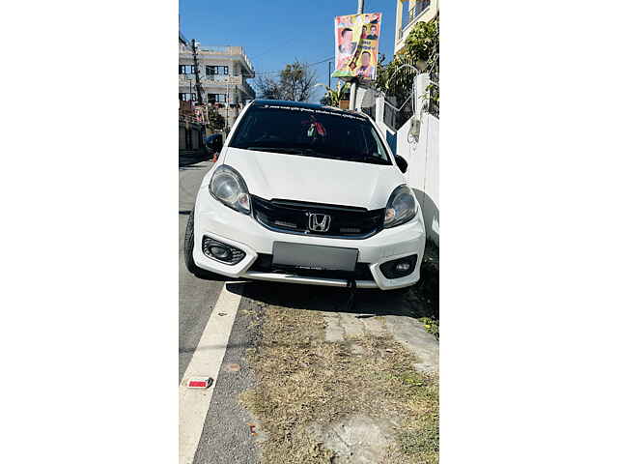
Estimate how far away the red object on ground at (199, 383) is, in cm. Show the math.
Opposite edges: (186, 383), (213, 382)
Physical span ~ 12.3 cm
Apparent span = sqrt((213 - 186)**2 + (383 - 382)**2) = 27 px
Focal length ~ 430 px
Distance from the camera = focal length * physical span / apparent span = 430 * 12.3 / 27 = 195.9 cm
